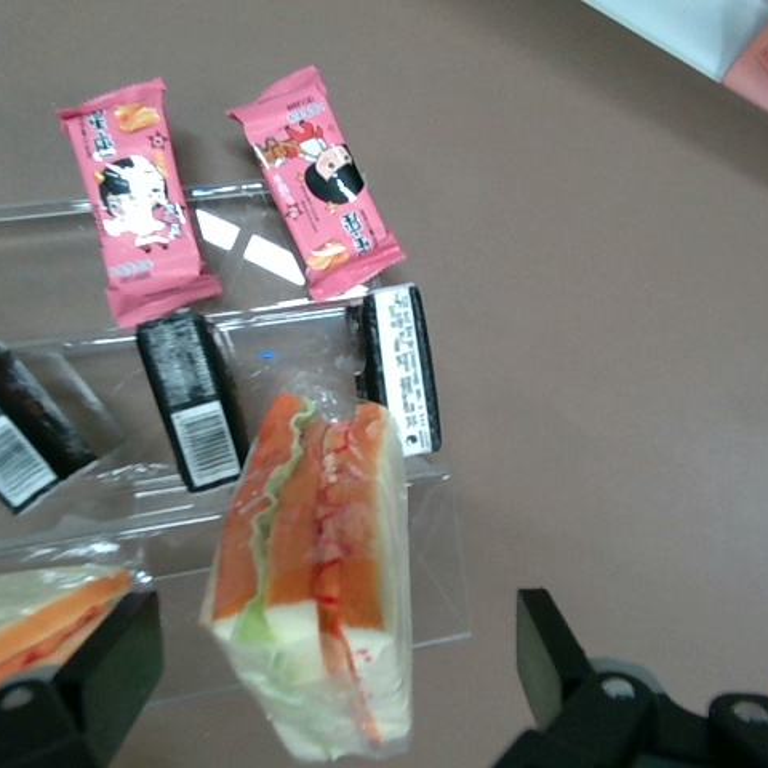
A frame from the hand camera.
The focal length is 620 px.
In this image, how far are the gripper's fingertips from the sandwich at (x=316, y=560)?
1.4 cm
